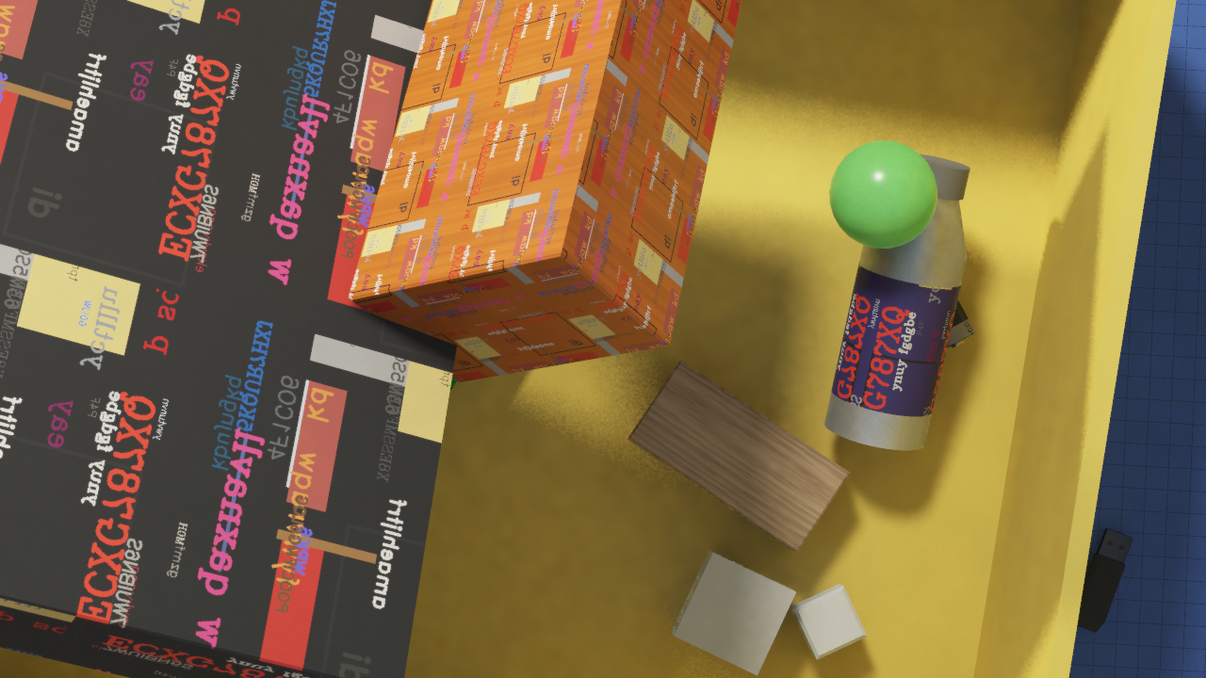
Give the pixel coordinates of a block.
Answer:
[739,456]

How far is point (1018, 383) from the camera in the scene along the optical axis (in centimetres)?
106.0

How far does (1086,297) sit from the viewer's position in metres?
0.938

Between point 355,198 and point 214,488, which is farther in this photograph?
point 355,198

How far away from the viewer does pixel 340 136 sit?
889 mm

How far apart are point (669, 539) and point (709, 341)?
0.288ft

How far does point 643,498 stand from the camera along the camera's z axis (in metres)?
1.058

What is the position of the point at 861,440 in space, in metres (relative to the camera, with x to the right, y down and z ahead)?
(0.108, 0.042, 1.018)

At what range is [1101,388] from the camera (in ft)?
2.931

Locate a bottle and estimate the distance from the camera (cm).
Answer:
(902,327), 100.6 cm

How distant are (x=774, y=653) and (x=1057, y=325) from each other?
190 millimetres

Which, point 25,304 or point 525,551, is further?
point 525,551

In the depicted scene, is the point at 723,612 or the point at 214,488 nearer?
the point at 214,488

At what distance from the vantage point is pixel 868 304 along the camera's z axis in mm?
1011

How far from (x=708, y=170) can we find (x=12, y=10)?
0.333 metres

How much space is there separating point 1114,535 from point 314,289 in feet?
1.281

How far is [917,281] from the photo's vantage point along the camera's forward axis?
100.1cm

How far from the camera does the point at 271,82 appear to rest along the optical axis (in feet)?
2.906

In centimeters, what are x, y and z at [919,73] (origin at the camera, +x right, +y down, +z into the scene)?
(13.9, -11.6, 106.8)
